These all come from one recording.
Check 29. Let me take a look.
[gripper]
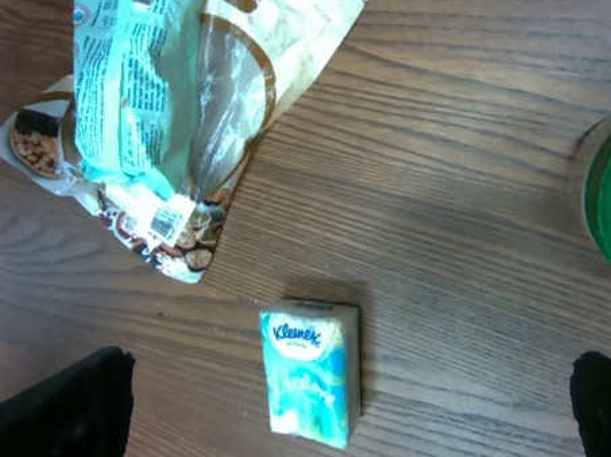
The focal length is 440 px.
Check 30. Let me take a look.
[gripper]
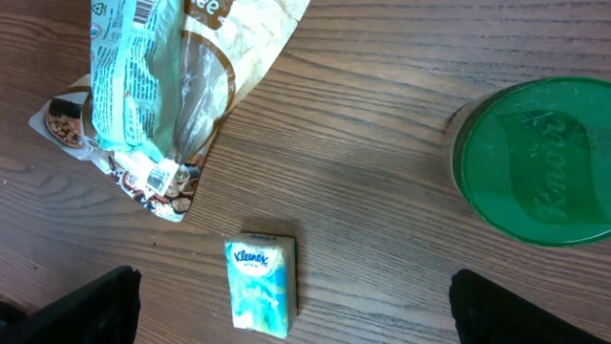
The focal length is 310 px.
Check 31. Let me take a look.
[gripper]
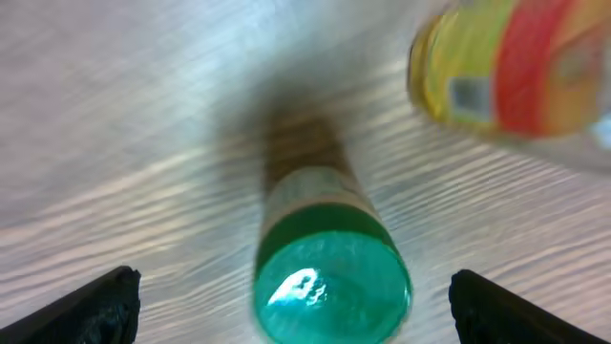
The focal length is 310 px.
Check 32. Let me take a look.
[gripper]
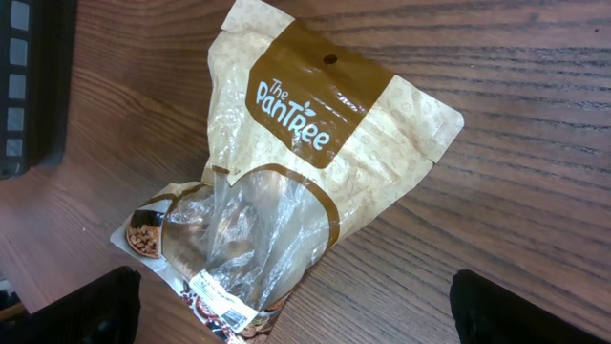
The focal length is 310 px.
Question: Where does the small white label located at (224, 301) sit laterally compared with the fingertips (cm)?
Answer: Left: 5.3 cm

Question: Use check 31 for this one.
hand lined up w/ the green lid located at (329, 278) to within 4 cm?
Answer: Yes

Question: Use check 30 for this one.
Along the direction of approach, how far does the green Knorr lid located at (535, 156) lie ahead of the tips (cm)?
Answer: 3.8 cm

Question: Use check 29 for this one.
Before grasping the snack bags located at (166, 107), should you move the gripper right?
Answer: No

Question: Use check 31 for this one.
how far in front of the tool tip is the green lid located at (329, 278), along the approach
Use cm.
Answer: 1.9 cm

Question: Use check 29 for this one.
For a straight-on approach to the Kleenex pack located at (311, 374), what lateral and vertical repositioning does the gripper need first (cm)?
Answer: Left: 2.9 cm, down: 10.7 cm

